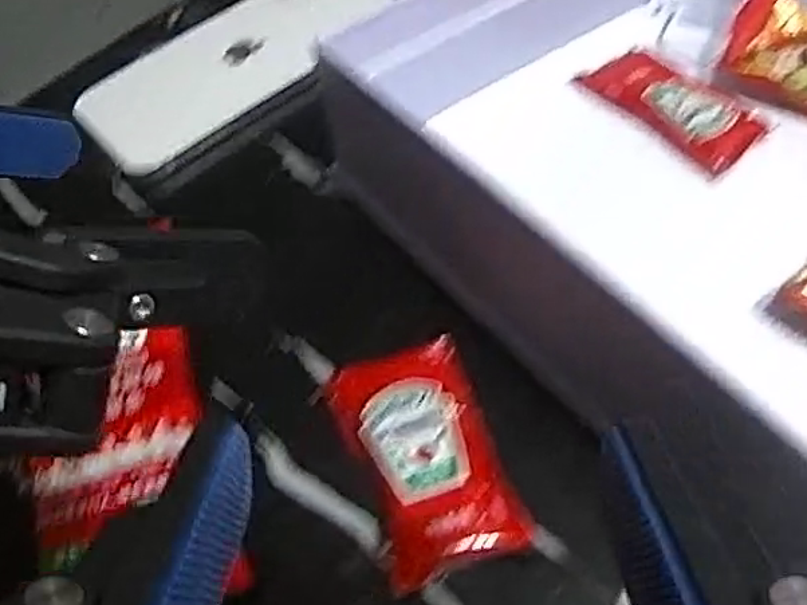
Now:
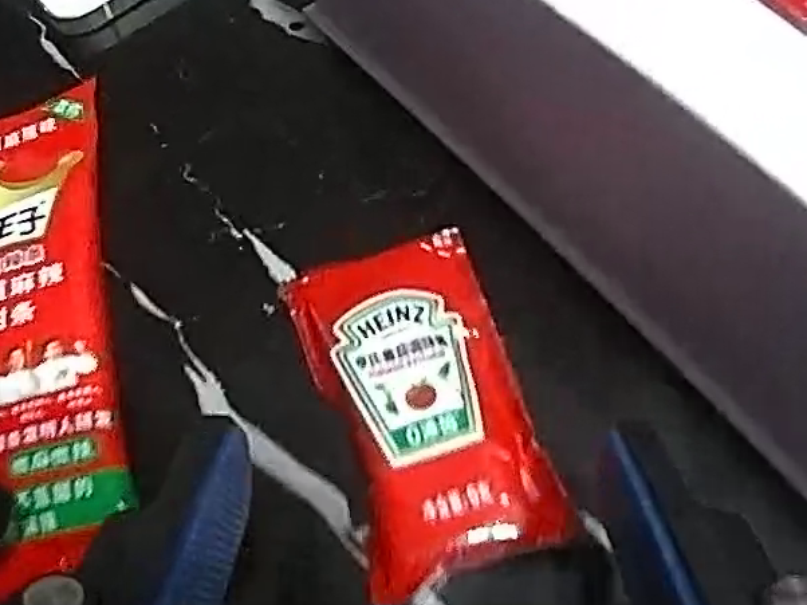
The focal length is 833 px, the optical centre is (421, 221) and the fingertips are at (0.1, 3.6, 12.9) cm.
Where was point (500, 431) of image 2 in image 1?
[481, 475]
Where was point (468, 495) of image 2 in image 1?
[457, 518]
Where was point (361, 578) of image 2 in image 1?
[385, 575]
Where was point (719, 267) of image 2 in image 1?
[616, 367]
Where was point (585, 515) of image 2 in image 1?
[538, 532]
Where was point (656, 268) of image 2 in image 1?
[583, 369]
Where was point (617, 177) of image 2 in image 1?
[551, 307]
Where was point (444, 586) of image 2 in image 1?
[446, 580]
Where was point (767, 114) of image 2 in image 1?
[670, 253]
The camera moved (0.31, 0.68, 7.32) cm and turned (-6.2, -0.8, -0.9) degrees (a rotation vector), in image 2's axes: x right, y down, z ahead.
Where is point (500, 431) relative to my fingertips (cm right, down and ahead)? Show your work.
In image 1: (481, 475)
Lens distortion: too large to triangulate
Depth ≈ 14.4 cm
Right of the camera = (x - centre x) · depth / focal length = (500 - 421) · 14.4 / 833 = 1.4 cm
Down from the camera = (y - centre y) · depth / focal length = (431 - 221) · 14.4 / 833 = 3.6 cm
From the fingertips = (right, down, depth) - fingertips = (1.4, 3.6, 14.4) - (0.1, 3.6, 12.9) = (1.3, 0.0, 1.5) cm
Is that point where the fingertips would close? maybe
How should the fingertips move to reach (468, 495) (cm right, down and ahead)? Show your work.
In image 1: (457, 518)
Lens distortion: too large to triangulate
Depth ≈ 13.6 cm
Right of the camera ≈ 0.8 cm
Down from the camera ≈ 4.7 cm
From the fingertips = (right, down, depth) - fingertips = (0.8, 4.7, 13.6) - (0.1, 3.6, 12.9) = (0.7, 1.1, 0.7) cm
Is that point where the fingertips would close? maybe
